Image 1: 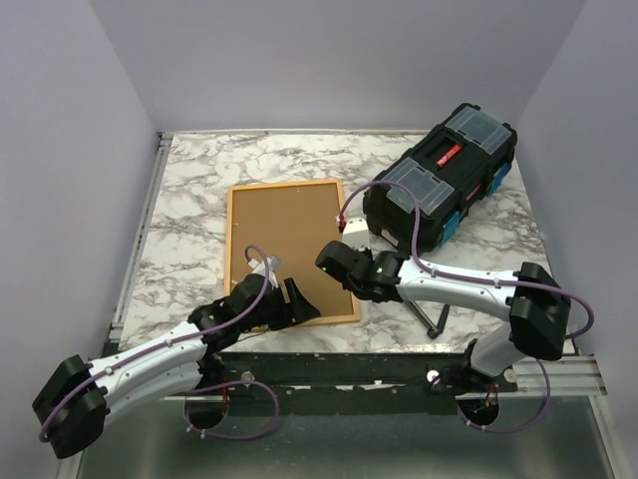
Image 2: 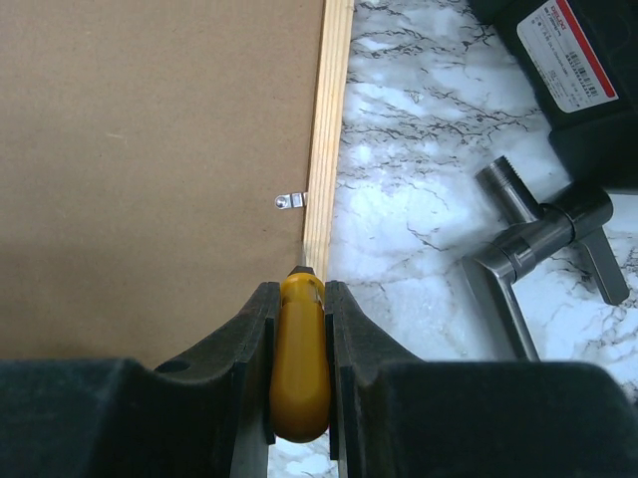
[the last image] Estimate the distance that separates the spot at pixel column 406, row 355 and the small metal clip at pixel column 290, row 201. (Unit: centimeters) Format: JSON {"answer_cm": 15.2}
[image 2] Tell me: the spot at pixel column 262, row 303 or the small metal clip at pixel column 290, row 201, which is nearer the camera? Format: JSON {"answer": "spot at pixel column 262, row 303"}
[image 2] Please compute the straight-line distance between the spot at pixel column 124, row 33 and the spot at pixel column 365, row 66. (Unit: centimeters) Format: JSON {"answer_cm": 13.7}
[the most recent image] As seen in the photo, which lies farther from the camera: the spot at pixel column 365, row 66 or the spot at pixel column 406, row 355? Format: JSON {"answer": "spot at pixel column 365, row 66"}
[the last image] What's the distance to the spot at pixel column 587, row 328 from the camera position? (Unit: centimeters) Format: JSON {"answer_cm": 25.2}
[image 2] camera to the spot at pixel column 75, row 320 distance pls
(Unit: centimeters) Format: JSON {"answer_cm": 22.1}
